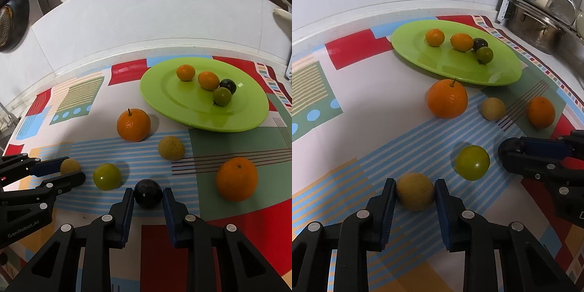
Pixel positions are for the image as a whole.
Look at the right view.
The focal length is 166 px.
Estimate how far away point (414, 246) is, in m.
0.104
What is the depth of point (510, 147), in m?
0.131
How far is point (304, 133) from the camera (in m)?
0.146
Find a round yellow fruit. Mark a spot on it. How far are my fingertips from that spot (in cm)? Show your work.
Where the fingertips would meet: pixel (415, 184), depth: about 13.1 cm
Round yellow fruit: pixel (414, 191), depth: about 10.2 cm
Ahead = object depth - fingertip depth = 10.2 - 13.1 = -2.9 cm
Right of the fingertips: about 0.0 cm
Down from the fingertips: about -0.3 cm
Straight-line distance = sqrt(ahead^2 + right^2 + down^2) = sqrt((-2.9)^2 + 0.0^2 + (-0.3)^2) = 2.9 cm
